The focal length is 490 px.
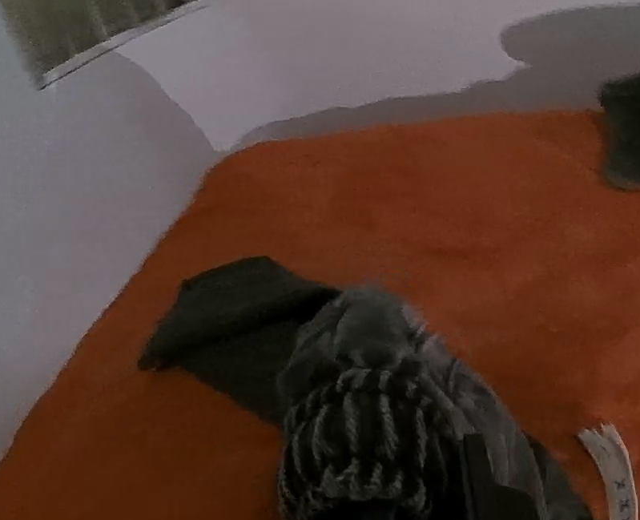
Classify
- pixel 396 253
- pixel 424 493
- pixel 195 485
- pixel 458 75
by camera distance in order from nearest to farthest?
pixel 424 493, pixel 195 485, pixel 396 253, pixel 458 75

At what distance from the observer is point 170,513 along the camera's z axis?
0.430 meters

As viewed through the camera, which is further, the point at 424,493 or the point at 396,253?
the point at 396,253

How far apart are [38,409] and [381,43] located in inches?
39.48

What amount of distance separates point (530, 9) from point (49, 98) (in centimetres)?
93.9

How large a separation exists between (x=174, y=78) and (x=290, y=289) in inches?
27.46

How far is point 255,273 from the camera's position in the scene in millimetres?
646

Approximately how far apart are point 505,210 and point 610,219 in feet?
0.444

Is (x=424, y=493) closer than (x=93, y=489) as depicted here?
Yes

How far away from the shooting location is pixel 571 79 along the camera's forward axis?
899 millimetres

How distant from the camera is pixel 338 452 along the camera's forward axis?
9.6 cm

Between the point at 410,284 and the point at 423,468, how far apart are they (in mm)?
463

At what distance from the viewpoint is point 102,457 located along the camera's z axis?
54.1 centimetres

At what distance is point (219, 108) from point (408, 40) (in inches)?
18.28

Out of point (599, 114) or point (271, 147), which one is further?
point (271, 147)

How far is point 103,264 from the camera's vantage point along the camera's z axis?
2.908 ft

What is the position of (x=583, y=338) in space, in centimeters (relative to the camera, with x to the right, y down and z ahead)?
(23.4, 6.8, 39.1)

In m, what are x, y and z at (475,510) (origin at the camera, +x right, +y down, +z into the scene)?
(0.028, 0.047, 0.080)

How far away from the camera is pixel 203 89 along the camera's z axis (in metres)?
1.091

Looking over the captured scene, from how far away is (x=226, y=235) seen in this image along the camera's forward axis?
855 mm

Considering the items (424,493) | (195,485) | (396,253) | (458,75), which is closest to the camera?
(424,493)

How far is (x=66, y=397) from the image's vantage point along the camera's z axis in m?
0.694

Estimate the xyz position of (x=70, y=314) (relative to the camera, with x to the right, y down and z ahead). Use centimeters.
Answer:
(-46.5, 8.3, 82.4)
